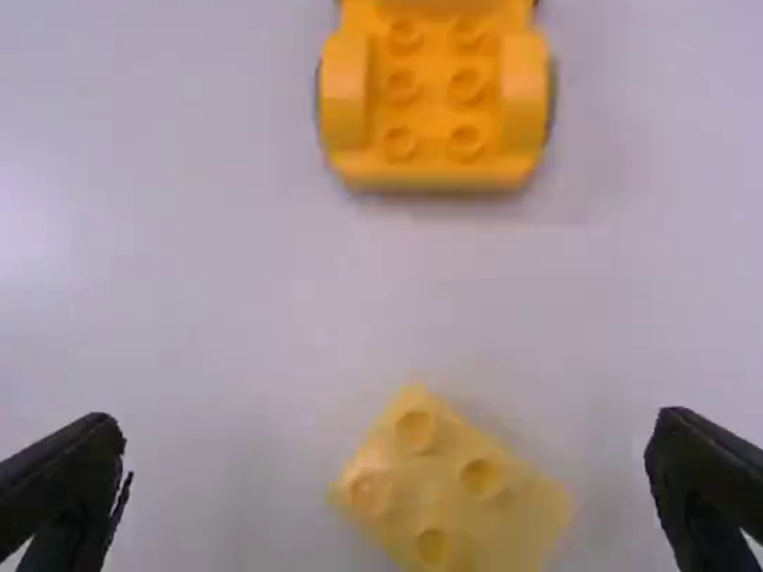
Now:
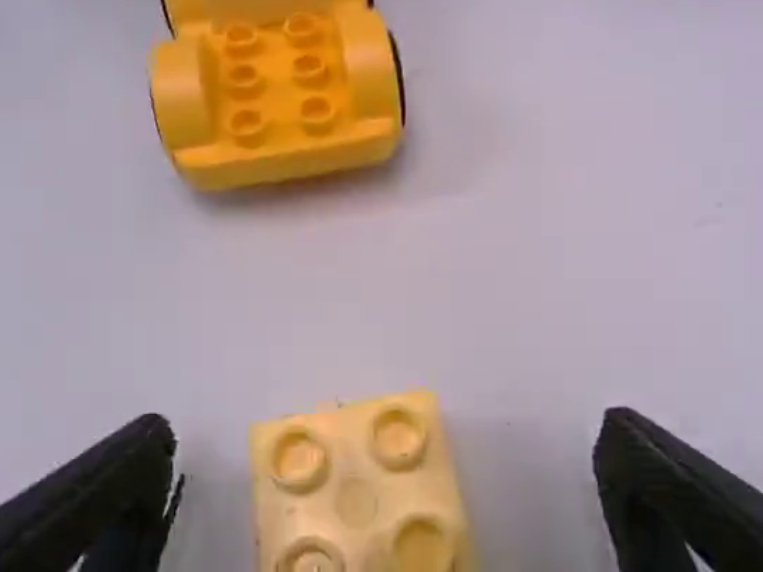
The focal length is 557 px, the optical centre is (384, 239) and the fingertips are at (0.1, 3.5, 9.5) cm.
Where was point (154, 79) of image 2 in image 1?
[323, 72]
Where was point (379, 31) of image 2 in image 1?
[539, 61]
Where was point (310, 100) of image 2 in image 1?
[461, 128]
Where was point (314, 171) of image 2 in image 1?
[451, 189]
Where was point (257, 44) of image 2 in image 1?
[419, 41]
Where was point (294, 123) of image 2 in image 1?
[443, 143]
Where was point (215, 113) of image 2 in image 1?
[371, 119]
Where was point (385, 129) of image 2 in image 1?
[524, 165]
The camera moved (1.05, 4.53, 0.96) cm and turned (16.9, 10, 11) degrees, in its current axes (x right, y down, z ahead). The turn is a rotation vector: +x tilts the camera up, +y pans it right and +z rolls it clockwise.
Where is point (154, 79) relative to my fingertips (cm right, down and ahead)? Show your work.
Match in image 1: (323, 72)
Lens distortion: small
Corrected for the turn = (323, 72) rotated by (-16.9, -10, -11) degrees = (211, 261)
Parallax in y = 261 − 79 = 182 px
Pixels from centre = 261 − 239 = 22 px
Depth = (focal length × move down − pixels from centre × move ahead) / parallax = (557 × 4.53 − 22 × 0.96) / 182 = (2523.21 − 21.12) / 182 = 2502.09 / 182 = 13.7 cm
Right of the camera = (x − centre x) × depth / focal length = (154 − 384) × 13.7 / 557 = -5.7 cm
Down from the camera = (y − centre y) × depth / focal length = (79 − 239) × 13.7 / 557 = -3.9 cm
From the fingertips = (right, down, depth) − fingertips = (-5.7, -3.9, 13.7) − (0.1, 3.5, 9.5) = (-5.8, -7.4, 4.2) cm
If I closed now, would that point be between the fingertips? no
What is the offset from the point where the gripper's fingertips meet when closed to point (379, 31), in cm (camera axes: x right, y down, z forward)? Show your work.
Match in image 1: (539, 61)
Lens distortion: small
Corrected for the turn = (539, 61) rotated by (-16.9, -10, -11) degrees = (414, 218)
Parallax in y = 218 − 31 = 187 px
Pixels from centre = 218 − 239 = -21 px
Depth = (focal length × move down − pixels from centre × move ahead) / parallax = (557 × 4.53 − (-21) × 0.96) / 187 = (2523.21 − (-20.16)) / 187 = 2543.37 / 187 = 13.6 cm
Right of the camera = (x − centre x) × depth / focal length = (379 − 384) × 13.6 / 557 = -0.1 cm
Down from the camera = (y − centre y) × depth / focal length = (31 − 239) × 13.6 / 557 = -5.1 cm
From the fingertips = (right, down, depth) − fingertips = (-0.1, -5.1, 13.6) − (0.1, 3.5, 9.5) = (-0.2, -8.6, 4.1) cm
If I closed now, would that point be between the fingertips? no
